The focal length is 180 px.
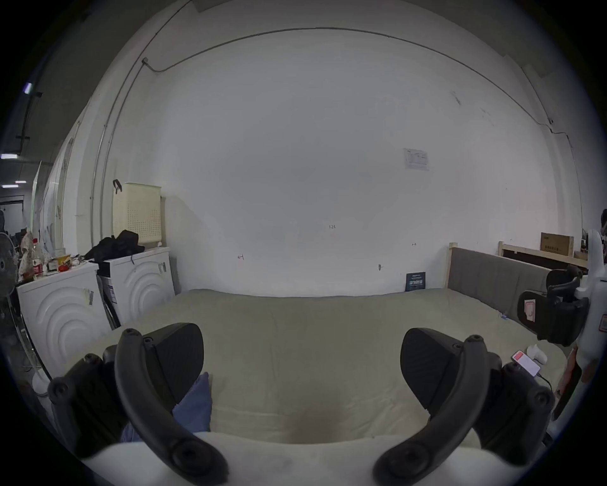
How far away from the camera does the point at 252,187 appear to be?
1163 millimetres

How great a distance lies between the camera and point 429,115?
1013mm

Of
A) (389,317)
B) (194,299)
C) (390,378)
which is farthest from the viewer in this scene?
(194,299)

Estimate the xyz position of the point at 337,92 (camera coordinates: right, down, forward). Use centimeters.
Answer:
(26.0, -116.8, 105.1)

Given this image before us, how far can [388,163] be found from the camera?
3.581 ft

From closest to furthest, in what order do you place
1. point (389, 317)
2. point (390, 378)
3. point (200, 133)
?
point (390, 378)
point (389, 317)
point (200, 133)

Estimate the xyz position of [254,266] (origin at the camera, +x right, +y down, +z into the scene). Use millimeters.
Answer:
(-346, 157, 1211)

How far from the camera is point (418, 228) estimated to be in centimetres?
112.0

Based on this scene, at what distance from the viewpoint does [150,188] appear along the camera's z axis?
0.996 metres

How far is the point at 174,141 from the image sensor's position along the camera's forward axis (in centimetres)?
116.1

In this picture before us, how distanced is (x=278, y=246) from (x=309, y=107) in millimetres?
1049

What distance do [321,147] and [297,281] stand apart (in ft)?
3.068

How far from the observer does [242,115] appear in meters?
1.112

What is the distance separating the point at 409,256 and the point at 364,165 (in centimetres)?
70.9

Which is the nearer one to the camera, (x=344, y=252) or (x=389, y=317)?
(x=389, y=317)

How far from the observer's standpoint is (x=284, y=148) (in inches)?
44.25

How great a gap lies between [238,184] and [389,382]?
4.408ft

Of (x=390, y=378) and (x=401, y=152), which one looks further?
(x=401, y=152)

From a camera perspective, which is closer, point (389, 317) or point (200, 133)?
point (389, 317)

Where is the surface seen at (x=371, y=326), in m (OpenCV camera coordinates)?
(0.314, 0.381, 0.740)

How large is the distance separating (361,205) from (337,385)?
3.355 feet

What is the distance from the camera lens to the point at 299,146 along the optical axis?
111.7cm

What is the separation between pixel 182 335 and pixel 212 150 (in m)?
1.480
